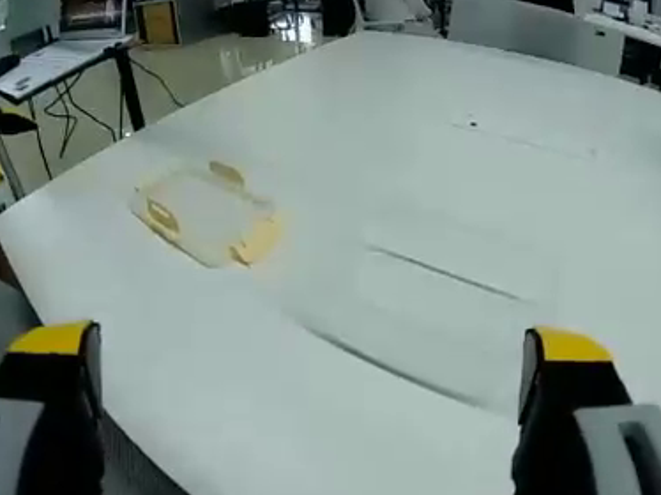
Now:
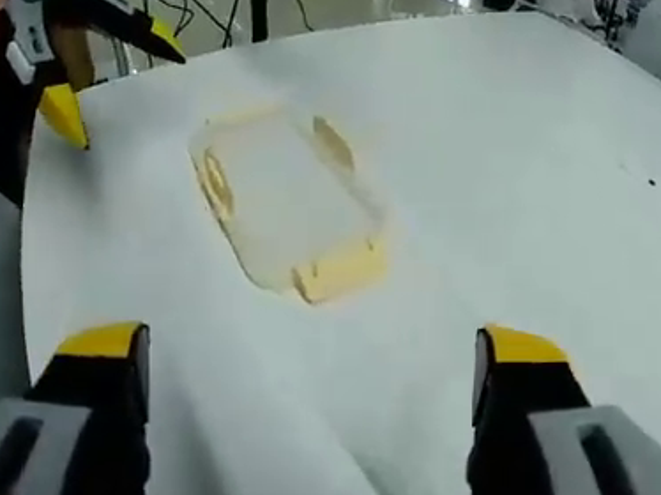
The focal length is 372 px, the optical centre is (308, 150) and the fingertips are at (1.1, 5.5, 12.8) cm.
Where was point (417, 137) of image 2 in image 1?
[285, 153]
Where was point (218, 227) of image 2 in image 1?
[171, 245]
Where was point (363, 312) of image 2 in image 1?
[280, 258]
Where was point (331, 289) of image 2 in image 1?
[257, 252]
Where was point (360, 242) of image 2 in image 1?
[263, 220]
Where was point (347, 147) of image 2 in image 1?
[237, 171]
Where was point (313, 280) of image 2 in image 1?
[244, 249]
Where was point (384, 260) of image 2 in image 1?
[282, 227]
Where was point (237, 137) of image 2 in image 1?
[161, 190]
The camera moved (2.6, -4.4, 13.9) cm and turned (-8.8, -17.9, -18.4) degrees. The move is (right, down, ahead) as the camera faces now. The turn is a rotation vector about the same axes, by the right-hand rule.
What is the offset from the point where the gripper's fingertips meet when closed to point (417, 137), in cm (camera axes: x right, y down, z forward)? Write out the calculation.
Same point in image 1: (285, 153)
Lens distortion: small
With the camera's turn undone = (285, 153) rotated by (8.8, 17.9, 18.4) degrees = (412, 107)
Parallax in y = 107 - 137 = -30 px
Pixels from centre = 107 - 150 = -43 px
Depth = (focal length · move down - pixels from centre · move ahead) / parallax = (372 · (-4.4) - (-43) · 13.9) / (-30) = (-1636.8 - (-597.7)) / (-30) = -1039.1 / (-30) = 34.6 cm
Right of the camera ≈ 10.5 cm
Down from the camera ≈ -1.3 cm
Offset = (right, down, depth) - fingertips = (10.5, -1.3, 34.6) - (1.1, 5.5, 12.8) = (9.4, -6.8, 21.8) cm
Between the fingers? no
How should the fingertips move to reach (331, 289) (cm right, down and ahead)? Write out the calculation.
Same point in image 1: (257, 252)
Lens distortion: small
With the camera's turn undone = (257, 252) rotated by (8.8, 17.9, 18.4) degrees = (352, 191)
Parallax in y = 191 - 289 = -98 px
Pixels from centre = 191 - 150 = 41 px
Depth = (focal length · move down - pixels from centre · move ahead) / parallax = (372 · (-4.4) - 41 · 13.9) / (-98) = (-1636.8 - 569.9) / (-98) = -2206.7 / (-98) = 22.5 cm
Right of the camera ≈ 1.4 cm
Down from the camera ≈ 8.9 cm
Offset = (right, down, depth) - fingertips = (1.4, 8.9, 22.5) - (1.1, 5.5, 12.8) = (0.3, 3.4, 9.7) cm
Between the fingers? no
